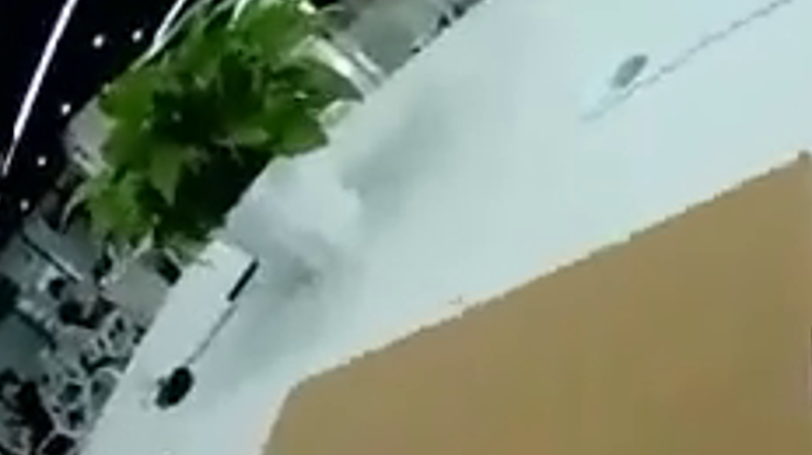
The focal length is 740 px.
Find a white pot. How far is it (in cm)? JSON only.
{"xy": [295, 225], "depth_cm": 81.2}
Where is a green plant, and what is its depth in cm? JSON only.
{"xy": [232, 96], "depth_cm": 74.5}
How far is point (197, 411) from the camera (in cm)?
86.2
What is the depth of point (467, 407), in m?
0.241
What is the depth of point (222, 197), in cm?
76.5
